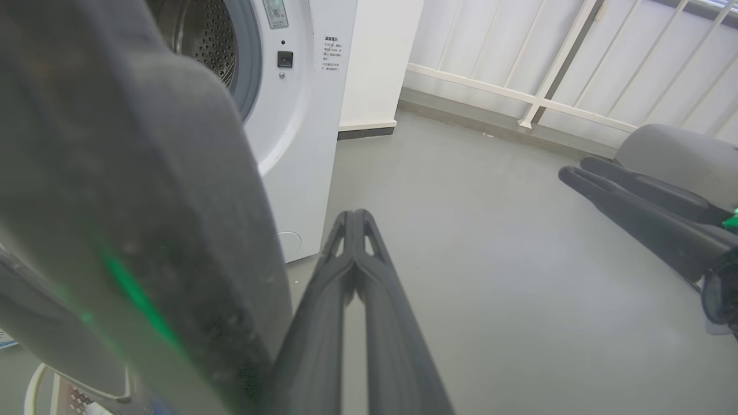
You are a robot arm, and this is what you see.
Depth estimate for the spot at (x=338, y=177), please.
Approximately 1032 millimeters.
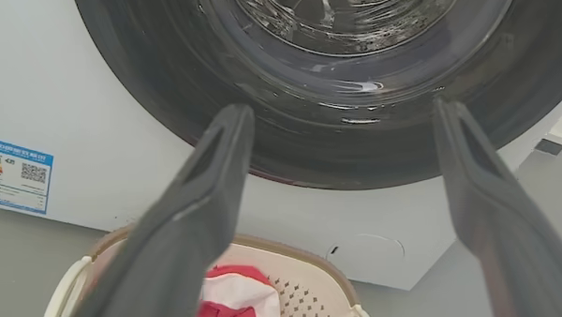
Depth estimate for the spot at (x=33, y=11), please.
Approximately 458 millimeters.
